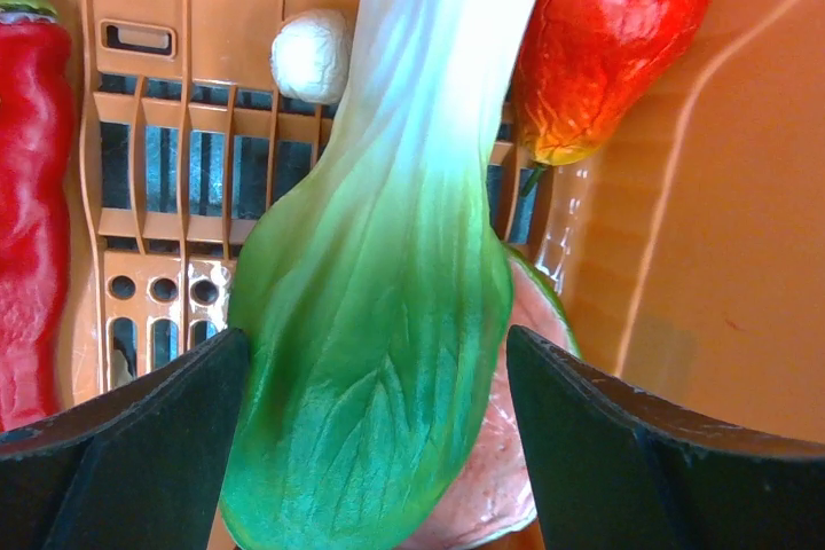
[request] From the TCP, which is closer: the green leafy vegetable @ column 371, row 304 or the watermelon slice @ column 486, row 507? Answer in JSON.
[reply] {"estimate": "green leafy vegetable"}
